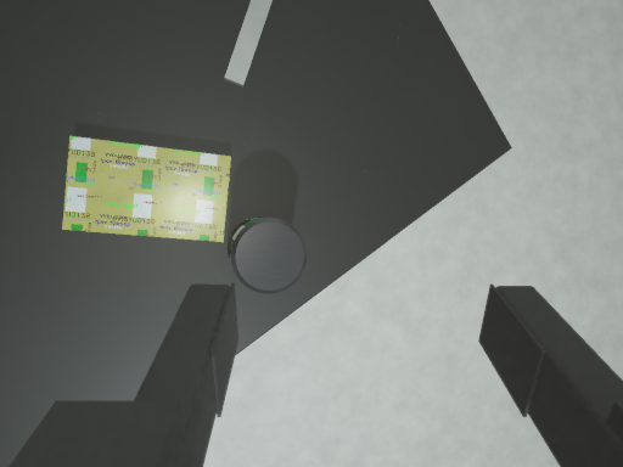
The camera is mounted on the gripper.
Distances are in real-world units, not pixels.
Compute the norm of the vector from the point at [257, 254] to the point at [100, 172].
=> roughly 0.196 m
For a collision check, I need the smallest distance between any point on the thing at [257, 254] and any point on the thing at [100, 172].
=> roughly 0.005 m
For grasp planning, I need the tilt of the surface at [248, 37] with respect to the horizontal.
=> roughly 0°
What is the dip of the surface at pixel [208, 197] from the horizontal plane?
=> roughly 0°
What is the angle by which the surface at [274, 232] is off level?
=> roughly 0°
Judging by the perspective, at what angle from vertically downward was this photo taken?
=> roughly 13°
